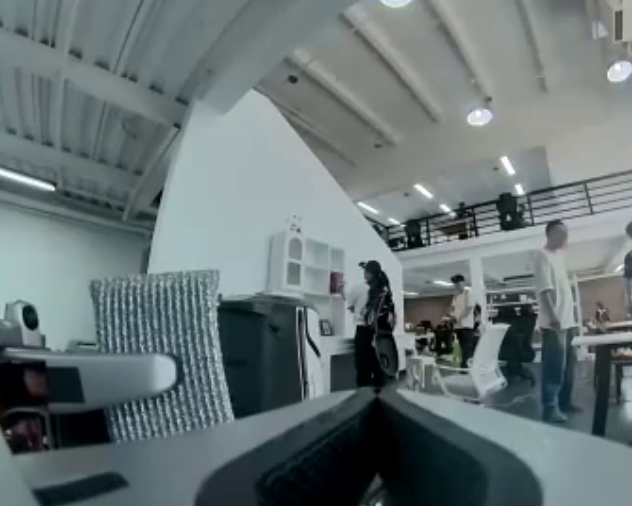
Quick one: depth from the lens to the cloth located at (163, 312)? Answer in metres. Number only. 0.2
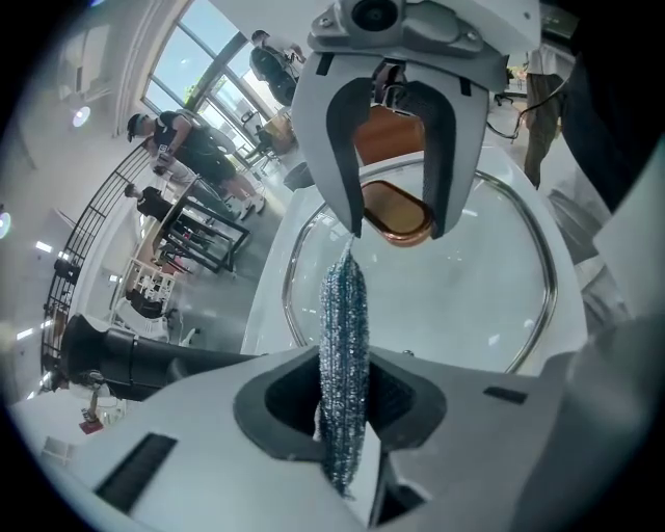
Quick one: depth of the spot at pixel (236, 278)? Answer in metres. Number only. 1.4
